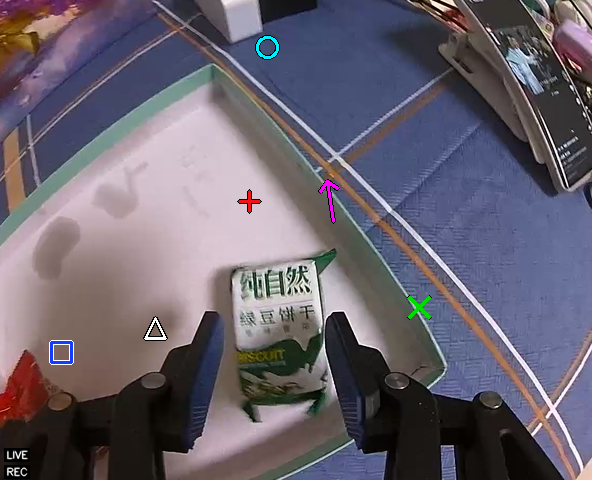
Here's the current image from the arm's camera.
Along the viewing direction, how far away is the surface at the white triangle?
171 millimeters
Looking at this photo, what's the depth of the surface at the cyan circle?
234 millimeters
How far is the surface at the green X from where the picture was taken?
165 millimeters
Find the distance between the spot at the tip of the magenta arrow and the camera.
192 millimeters
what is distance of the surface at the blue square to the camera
170 millimeters
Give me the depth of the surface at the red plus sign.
190 millimeters
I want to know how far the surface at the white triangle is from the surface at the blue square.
84 millimeters
